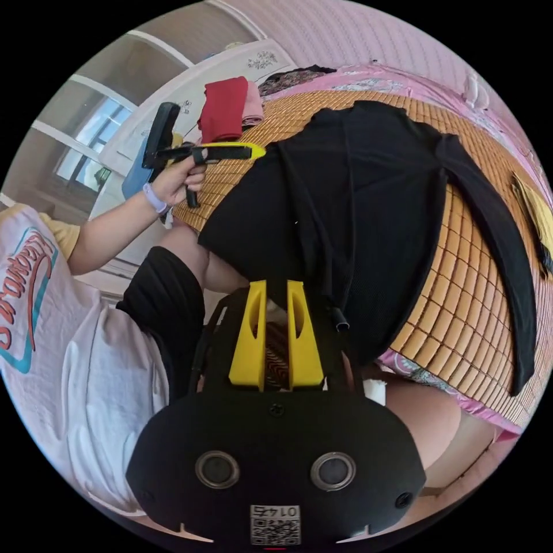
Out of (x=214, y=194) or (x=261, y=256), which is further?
(x=214, y=194)

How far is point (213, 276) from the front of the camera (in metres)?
0.486

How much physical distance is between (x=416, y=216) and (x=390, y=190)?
58 mm

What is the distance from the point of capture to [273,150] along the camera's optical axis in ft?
1.034

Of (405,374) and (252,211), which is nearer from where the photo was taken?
(405,374)

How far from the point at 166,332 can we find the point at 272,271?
226mm

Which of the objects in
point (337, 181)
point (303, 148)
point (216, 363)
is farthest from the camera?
point (303, 148)

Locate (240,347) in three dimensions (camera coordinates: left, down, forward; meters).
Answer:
(0.017, 0.030, 0.070)

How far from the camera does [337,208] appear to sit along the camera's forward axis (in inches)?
8.74

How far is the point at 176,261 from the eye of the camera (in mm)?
338

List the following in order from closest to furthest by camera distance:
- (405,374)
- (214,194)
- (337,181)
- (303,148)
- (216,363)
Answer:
(216,363) < (405,374) < (337,181) < (303,148) < (214,194)

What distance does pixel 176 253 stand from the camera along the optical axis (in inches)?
13.75

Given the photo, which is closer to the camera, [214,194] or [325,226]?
[325,226]

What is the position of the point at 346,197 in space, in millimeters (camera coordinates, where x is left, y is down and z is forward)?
(-107, -131, 218)

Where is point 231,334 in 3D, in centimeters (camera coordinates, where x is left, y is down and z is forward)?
(2.3, 2.6, 7.6)

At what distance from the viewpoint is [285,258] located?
0.253 m

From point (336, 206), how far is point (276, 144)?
10.05 inches

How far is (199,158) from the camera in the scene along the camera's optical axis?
199 millimetres

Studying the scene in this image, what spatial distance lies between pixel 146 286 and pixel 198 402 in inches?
13.32

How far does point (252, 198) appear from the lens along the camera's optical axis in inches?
12.05

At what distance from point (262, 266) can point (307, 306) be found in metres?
0.191

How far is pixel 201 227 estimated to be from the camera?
0.390 m

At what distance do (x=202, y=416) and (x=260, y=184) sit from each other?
1.207 feet
